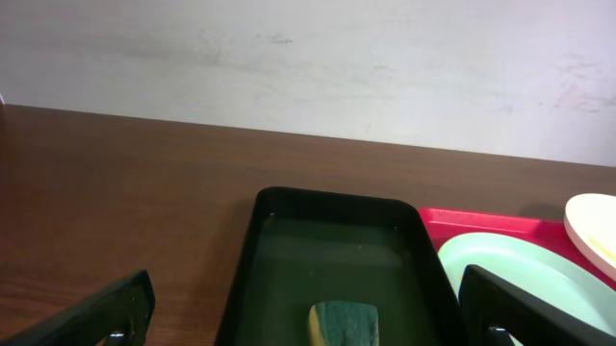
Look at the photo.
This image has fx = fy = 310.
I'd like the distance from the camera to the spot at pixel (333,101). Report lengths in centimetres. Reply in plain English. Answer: The depth is 59.3cm.
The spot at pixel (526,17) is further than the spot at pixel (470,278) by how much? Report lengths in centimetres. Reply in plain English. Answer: About 43.6cm.
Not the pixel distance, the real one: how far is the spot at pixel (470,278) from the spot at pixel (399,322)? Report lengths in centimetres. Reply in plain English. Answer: Somewhere around 21.6cm.
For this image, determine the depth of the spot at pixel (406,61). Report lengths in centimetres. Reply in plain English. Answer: Maybe 55.8cm.
